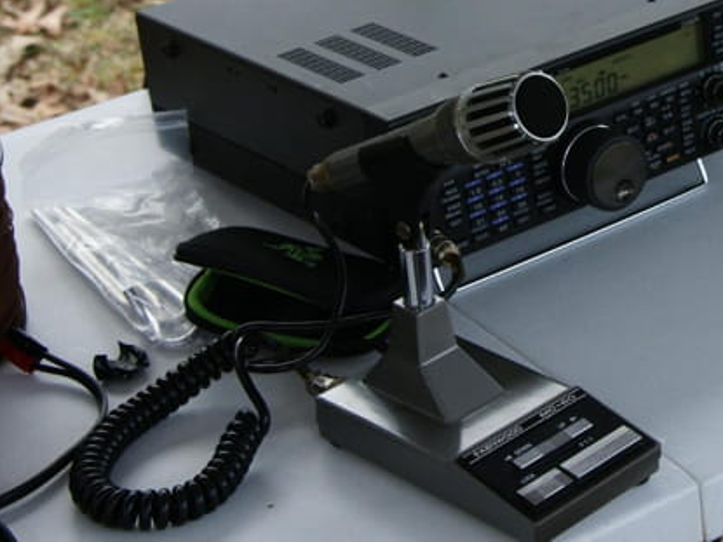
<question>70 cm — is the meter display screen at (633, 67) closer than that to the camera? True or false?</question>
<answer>False</answer>
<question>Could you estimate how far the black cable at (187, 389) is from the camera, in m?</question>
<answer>1.208 m</answer>
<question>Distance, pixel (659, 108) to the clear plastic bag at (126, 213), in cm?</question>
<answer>32.8 cm</answer>
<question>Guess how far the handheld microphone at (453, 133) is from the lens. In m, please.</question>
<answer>1.082 m</answer>
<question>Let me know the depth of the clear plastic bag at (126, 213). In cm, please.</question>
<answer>138.5 cm</answer>
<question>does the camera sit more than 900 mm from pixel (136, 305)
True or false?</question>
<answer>True</answer>
